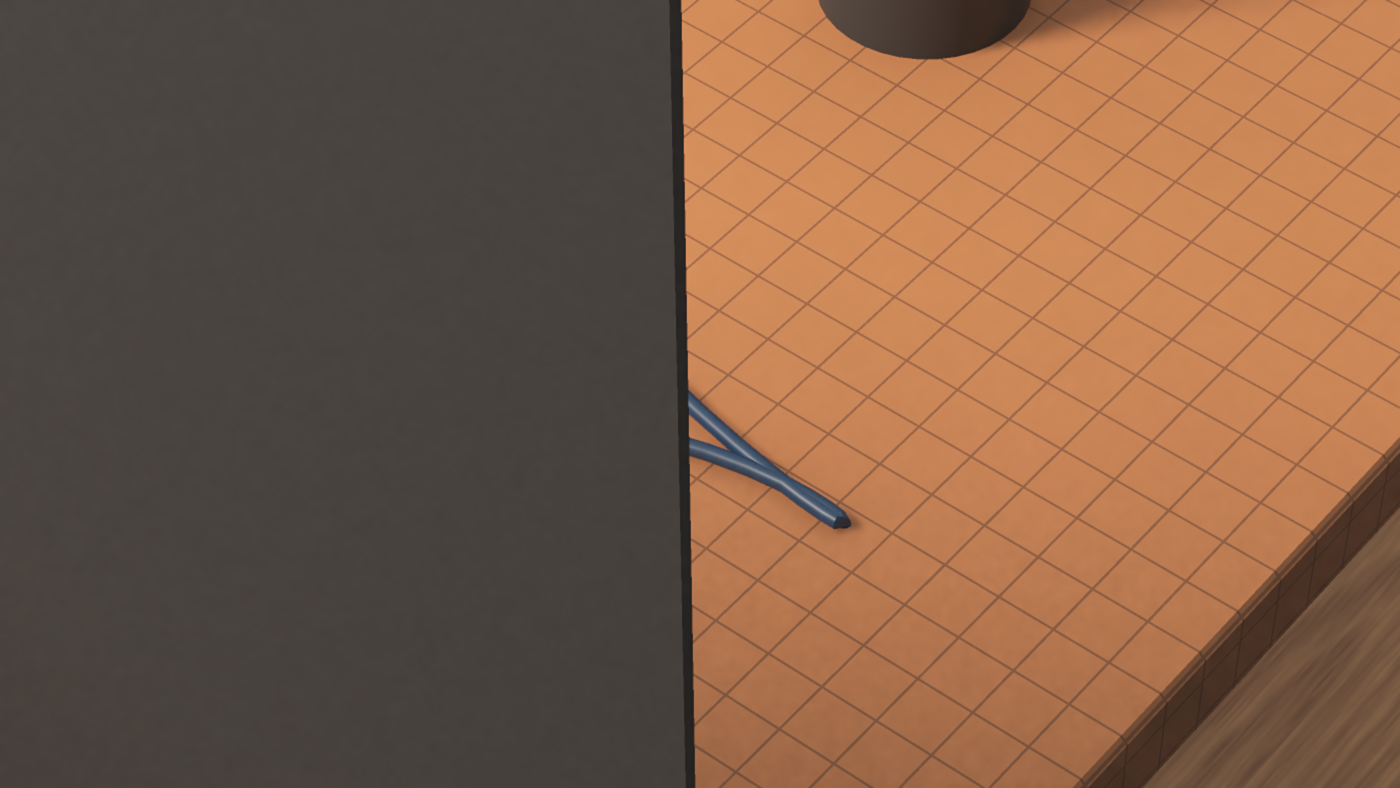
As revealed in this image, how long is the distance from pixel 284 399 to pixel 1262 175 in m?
0.436

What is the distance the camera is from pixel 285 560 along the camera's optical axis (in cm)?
67.2

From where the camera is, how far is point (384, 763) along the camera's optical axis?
0.710 metres

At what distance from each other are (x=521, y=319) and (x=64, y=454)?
0.098m

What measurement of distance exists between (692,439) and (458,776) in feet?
0.818

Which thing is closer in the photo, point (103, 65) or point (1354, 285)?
point (103, 65)

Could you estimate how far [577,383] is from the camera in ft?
2.041

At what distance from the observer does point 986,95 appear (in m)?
1.036

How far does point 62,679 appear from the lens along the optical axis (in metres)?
0.712

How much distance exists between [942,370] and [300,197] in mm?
384

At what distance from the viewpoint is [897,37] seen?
1.042 meters

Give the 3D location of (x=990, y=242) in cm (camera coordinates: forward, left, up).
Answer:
(99.8, -7.5, 3.9)

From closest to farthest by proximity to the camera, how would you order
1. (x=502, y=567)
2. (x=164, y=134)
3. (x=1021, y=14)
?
(x=164, y=134) → (x=502, y=567) → (x=1021, y=14)

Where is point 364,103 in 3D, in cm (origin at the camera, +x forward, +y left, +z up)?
(58.6, 5.1, 4.4)

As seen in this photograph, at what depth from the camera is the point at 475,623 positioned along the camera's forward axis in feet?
2.209

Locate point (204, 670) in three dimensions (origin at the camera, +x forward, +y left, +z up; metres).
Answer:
(0.701, 0.090, -0.050)

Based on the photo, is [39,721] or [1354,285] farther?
[1354,285]

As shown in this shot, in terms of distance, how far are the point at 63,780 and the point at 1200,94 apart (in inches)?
16.67

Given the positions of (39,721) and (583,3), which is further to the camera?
(39,721)

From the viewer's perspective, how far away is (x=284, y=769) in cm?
71.8

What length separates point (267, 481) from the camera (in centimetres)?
65.7

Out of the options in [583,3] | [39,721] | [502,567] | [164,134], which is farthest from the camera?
[39,721]

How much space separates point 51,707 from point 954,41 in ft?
1.329
